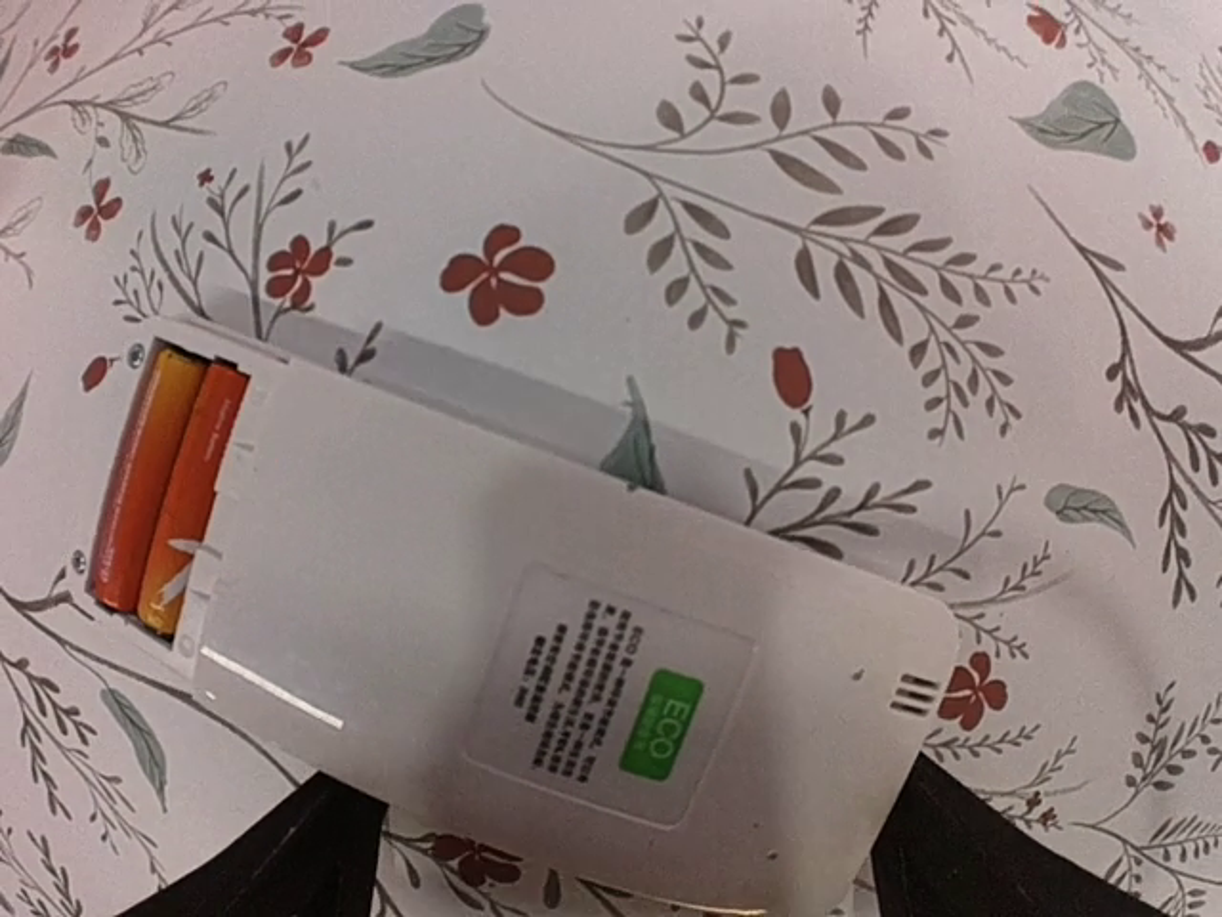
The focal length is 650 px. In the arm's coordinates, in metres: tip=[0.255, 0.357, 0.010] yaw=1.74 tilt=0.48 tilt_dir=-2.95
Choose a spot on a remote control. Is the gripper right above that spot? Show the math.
Remote control: at (573, 631)
Going straight down, the gripper lands at: (622, 792)
Offset right in the image ≈ -0.006 m
Offset up in the image ≈ 0.030 m
Image right, in the arm's axes = (cos(yaw), sin(yaw)) = (cos(1.74), sin(1.74)) = (-0.168, 0.986)
Image up, in the arm's axes = (-sin(yaw), cos(yaw)) = (-0.986, -0.168)
Move = offset right · image right + offset up · image up = -0.006 · (-0.168, 0.986) + 0.030 · (-0.986, -0.168) = (-0.029, -0.011) m
Goal = tip + move = (0.255, 0.357) + (-0.029, -0.011) = (0.226, 0.346) m
Distance to move = √((-0.029)² + (-0.011)²) = 0.031 m
Lined up (within 0.02 m)? 0.031 ≥ 0.02, so no
